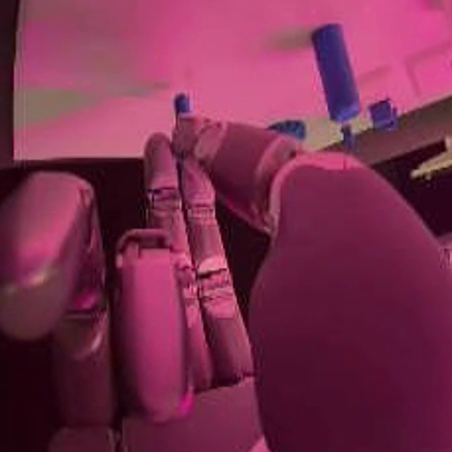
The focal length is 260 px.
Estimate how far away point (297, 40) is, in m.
0.133
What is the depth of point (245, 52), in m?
0.134
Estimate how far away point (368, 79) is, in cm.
19.3
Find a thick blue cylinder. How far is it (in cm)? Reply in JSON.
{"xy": [342, 95], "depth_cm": 10.9}
